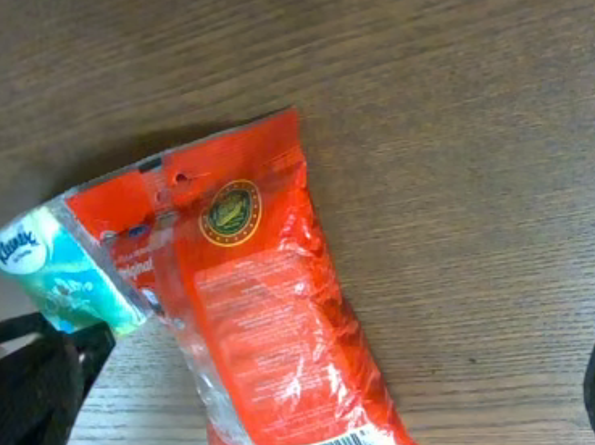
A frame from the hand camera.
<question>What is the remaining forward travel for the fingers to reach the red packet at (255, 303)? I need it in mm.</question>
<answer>96 mm.</answer>
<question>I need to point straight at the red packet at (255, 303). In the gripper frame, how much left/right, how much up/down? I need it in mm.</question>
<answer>31 mm to the left, 64 mm down.</answer>
